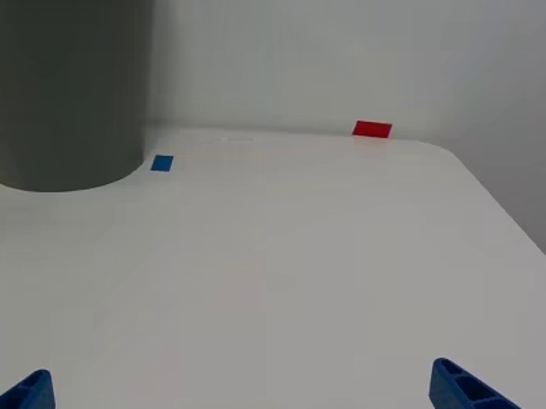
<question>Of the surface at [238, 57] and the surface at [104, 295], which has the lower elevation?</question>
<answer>The surface at [104, 295] is lower.</answer>
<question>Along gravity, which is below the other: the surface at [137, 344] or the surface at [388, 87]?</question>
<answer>The surface at [137, 344] is lower.</answer>
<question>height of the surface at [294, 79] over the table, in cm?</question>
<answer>It's 6.3 cm up.</answer>
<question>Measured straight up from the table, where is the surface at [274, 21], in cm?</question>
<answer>It's 12.5 cm up.</answer>
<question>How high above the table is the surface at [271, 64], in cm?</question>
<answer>Its height is 7.8 cm.</answer>
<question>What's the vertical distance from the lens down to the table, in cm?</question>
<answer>The camera is at 22.8 cm.</answer>
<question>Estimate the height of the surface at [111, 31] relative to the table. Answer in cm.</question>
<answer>Its height is 13.8 cm.</answer>
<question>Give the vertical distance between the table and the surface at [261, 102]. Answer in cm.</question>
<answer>It's 3.3 cm up.</answer>
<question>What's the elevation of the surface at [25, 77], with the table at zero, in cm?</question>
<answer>It's 10.5 cm up.</answer>
